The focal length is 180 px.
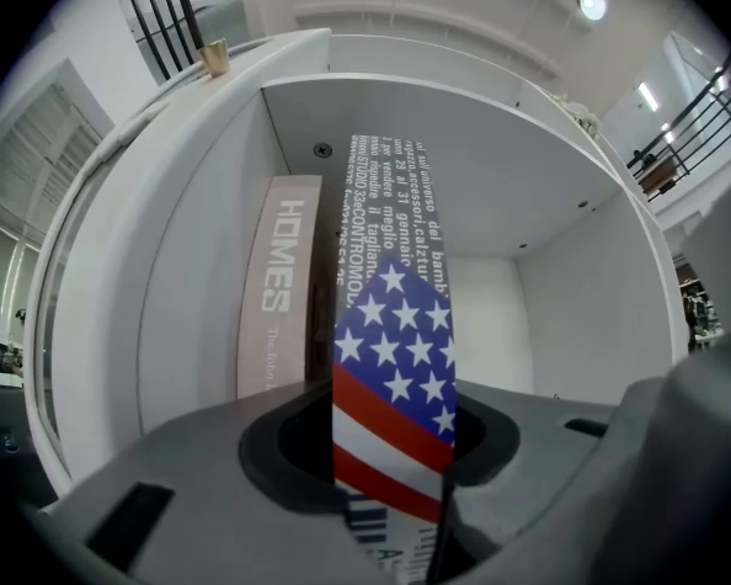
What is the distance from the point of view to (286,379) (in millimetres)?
85

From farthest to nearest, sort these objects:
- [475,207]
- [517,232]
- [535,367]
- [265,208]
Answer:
[535,367], [517,232], [475,207], [265,208]

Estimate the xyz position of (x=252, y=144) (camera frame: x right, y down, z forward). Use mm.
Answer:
(-67, -85, 81)

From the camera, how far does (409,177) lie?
7.0cm

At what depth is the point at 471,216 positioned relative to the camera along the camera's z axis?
19.4cm

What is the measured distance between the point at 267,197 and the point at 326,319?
0.098 meters

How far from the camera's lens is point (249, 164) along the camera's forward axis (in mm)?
84

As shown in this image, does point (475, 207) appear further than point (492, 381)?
No

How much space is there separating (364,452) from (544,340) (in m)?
0.359

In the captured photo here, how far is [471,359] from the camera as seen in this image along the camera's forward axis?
255 millimetres

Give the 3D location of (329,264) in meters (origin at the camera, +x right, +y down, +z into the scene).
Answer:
(-0.032, -0.025, 0.159)

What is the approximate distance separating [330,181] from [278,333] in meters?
0.138

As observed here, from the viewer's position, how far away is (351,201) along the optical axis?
0.211 feet

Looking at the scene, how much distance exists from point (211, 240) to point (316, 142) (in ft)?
0.350

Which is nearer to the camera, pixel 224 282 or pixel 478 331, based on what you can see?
pixel 224 282

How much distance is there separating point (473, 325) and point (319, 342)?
0.252m

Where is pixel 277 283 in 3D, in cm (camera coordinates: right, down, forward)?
(-4.9, -0.5, 9.8)

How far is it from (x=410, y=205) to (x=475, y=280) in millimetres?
280

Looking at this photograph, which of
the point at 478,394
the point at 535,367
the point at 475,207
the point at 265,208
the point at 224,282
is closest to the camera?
the point at 478,394

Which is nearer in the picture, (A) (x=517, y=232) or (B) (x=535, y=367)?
(A) (x=517, y=232)

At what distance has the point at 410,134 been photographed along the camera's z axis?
0.107m

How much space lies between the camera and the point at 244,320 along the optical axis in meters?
0.091

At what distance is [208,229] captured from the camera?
0.064 m
